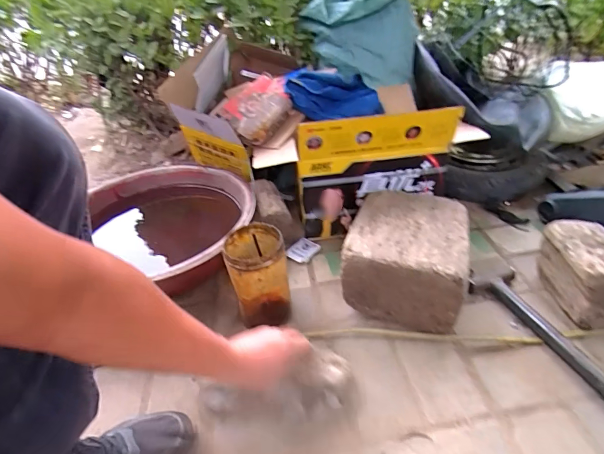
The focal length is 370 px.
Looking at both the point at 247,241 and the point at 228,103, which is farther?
the point at 228,103

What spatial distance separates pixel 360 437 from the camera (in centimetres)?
50.6

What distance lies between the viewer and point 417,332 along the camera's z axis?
62.3 centimetres

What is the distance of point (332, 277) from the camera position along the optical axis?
762mm

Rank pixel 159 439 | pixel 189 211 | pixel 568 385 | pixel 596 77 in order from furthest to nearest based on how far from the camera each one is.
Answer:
1. pixel 189 211
2. pixel 596 77
3. pixel 568 385
4. pixel 159 439

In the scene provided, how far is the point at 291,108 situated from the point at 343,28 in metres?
0.252

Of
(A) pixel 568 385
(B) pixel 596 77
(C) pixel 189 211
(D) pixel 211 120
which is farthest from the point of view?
(C) pixel 189 211

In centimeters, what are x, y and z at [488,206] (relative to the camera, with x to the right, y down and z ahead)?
(46.4, -5.0, 91.5)

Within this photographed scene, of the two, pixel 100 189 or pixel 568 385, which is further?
pixel 100 189

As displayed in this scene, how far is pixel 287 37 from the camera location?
1.044 meters

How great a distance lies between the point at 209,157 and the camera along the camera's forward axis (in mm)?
961

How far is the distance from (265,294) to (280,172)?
47.7 centimetres

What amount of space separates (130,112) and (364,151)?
99.8 centimetres

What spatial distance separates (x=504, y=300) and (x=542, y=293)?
0.085m

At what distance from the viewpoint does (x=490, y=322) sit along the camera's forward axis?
646mm

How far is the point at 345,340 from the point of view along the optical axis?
637mm

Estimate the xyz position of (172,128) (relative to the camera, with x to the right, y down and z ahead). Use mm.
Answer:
(-472, -358, 1341)

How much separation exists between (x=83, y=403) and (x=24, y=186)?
0.238 metres

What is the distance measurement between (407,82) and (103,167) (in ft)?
3.320

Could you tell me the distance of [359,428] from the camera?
20.28 inches

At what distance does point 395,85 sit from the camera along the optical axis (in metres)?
0.935

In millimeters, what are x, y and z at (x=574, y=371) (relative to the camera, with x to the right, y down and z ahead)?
(408, 216, 557)

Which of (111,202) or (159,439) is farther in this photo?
(111,202)
